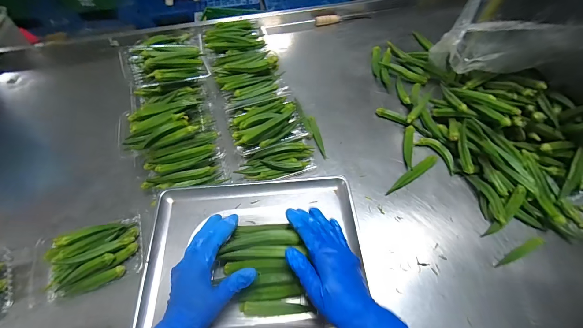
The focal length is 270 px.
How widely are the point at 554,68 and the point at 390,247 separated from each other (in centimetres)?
58.9

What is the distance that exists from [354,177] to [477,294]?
31.2 cm

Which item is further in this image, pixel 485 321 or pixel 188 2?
pixel 188 2

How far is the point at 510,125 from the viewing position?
0.58 meters

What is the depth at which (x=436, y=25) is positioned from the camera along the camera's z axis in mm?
920

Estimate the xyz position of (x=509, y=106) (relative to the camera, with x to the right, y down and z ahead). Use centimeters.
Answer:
(48.2, -12.6, 59.9)

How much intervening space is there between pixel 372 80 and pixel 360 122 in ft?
0.55

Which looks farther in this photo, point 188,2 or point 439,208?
point 188,2

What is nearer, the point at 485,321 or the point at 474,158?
the point at 485,321

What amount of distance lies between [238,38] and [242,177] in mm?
423

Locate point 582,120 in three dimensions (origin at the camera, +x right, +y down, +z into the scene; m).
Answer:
(0.644, -0.096, 0.599)

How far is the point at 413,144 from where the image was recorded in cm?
67.2

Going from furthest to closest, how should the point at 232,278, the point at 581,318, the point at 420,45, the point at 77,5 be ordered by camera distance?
the point at 77,5
the point at 420,45
the point at 581,318
the point at 232,278

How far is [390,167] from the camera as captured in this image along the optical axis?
648mm

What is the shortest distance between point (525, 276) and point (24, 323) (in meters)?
0.94

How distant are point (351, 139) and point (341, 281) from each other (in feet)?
1.42

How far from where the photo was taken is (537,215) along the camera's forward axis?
1.824 ft

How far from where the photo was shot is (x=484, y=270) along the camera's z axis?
517mm

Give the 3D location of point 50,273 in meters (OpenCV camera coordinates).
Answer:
(-0.463, 0.210, 0.505)

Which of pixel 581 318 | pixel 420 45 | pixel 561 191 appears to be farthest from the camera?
pixel 420 45

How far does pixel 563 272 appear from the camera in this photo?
525 mm

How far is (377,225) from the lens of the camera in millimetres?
561

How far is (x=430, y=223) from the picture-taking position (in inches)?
22.04
